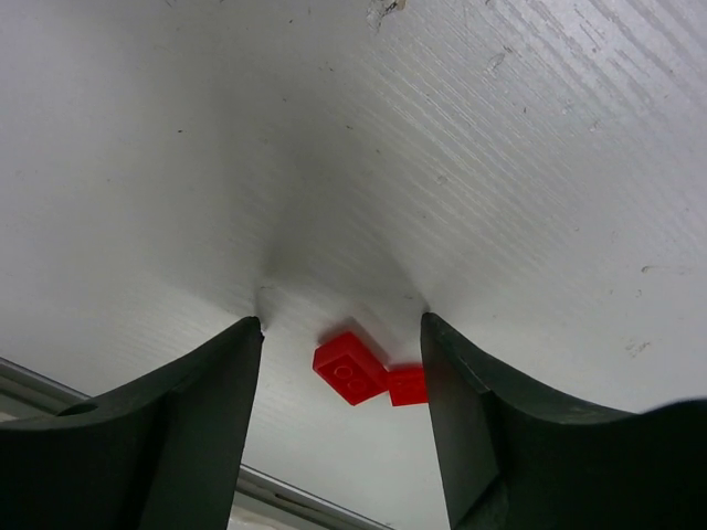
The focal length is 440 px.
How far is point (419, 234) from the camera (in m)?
0.132
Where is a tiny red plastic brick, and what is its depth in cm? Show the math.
Location: (345, 363)
Edge pixels: (325, 343), (376, 394)
Span in pixels = sqrt((376 - 325)^2 + (394 - 343)^2) = 72 px
Actual span: about 2.7 cm
Distance = focal length * actual span / span in pixels = 440 * 2.7 / 72 = 16.5 cm
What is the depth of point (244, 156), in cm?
12.2
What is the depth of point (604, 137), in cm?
11.4
